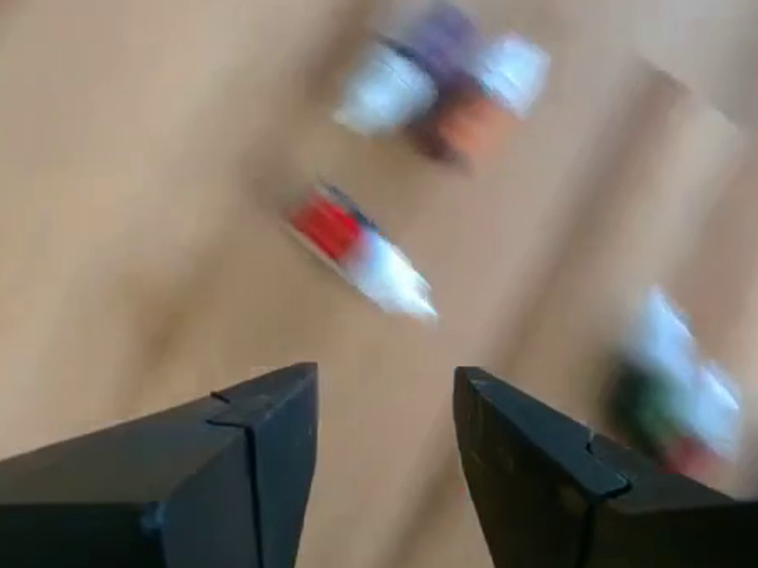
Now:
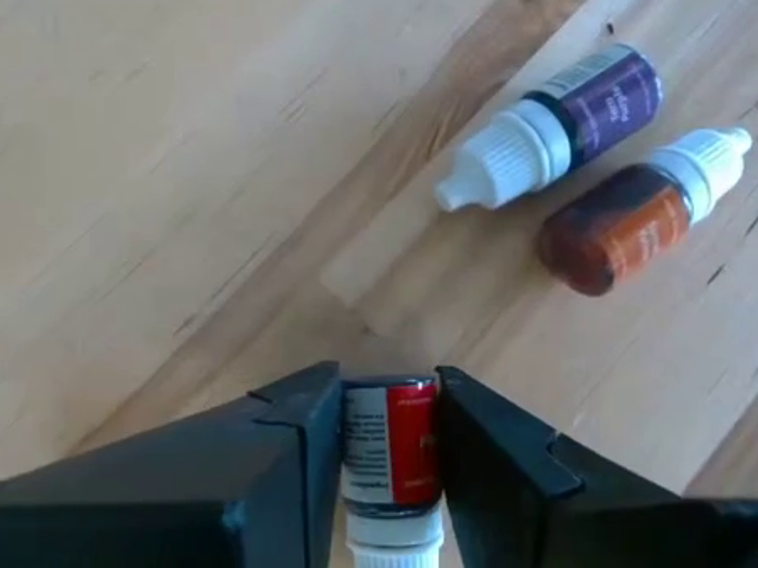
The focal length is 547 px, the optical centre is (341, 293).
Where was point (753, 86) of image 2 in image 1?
[538, 17]
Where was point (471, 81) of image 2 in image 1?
[360, 51]
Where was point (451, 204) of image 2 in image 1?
[364, 134]
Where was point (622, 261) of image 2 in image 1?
[469, 147]
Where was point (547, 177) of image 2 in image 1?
[417, 106]
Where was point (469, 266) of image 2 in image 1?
[384, 170]
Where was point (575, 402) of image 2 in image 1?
[464, 239]
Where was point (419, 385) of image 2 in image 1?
moved
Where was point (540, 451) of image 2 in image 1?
on the gripper
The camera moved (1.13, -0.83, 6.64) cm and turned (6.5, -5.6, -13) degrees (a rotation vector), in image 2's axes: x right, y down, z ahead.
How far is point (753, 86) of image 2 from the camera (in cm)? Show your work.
Same point in image 1: (538, 17)
Lens distortion: small
Corrected for the turn = (538, 17) rotated by (-6.5, 5.6, 13) degrees = (641, 136)
Shift in x = 641 - 753 = -112 px
Pixels from centre = 641 - 341 = 300 px
Depth = (focal length × move right - pixels from centre × move ahead) / shift = (547 × 1.13 - 300 × 6.64) / (-112) = (618.11 - 1992) / (-112) = -1373.89 / (-112) = 12.3 cm
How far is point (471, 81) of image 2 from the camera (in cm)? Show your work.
Same point in image 1: (360, 51)
Lens distortion: small
Corrected for the turn = (360, 51) rotated by (-6.5, 5.6, 13) degrees = (457, 135)
Shift in y = 135 - 81 = 54 px
Pixels from centre = 135 - 293 = -158 px
Depth = (focal length × move down - pixels from centre × move ahead) / shift = (547 × (-0.83) - (-158) × 6.64) / 54 = (-454.01 - (-1049.12)) / 54 = 595.11 / 54 = 11.0 cm
